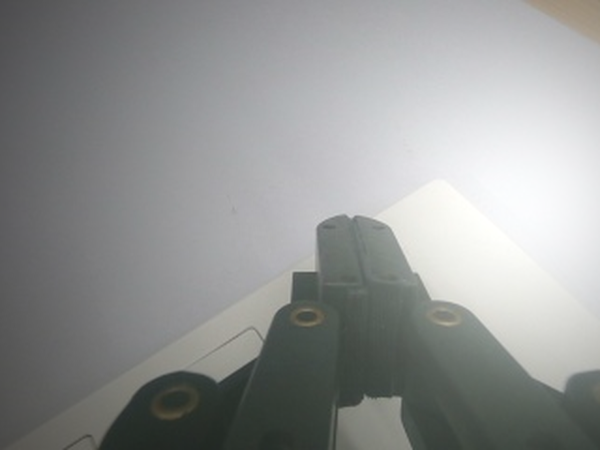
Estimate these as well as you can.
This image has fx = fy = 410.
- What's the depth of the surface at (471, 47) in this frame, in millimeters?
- 219 mm
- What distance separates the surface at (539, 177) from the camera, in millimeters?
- 171 mm
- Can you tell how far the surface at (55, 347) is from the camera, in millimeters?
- 131 mm
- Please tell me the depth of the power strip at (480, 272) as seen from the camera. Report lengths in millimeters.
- 119 mm
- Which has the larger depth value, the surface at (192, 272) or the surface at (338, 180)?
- the surface at (338, 180)
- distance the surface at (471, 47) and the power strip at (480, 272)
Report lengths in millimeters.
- 154 mm
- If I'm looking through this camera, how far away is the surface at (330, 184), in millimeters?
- 168 mm
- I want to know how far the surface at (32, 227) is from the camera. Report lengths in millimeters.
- 155 mm
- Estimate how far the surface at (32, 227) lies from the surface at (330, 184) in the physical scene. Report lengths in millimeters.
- 116 mm
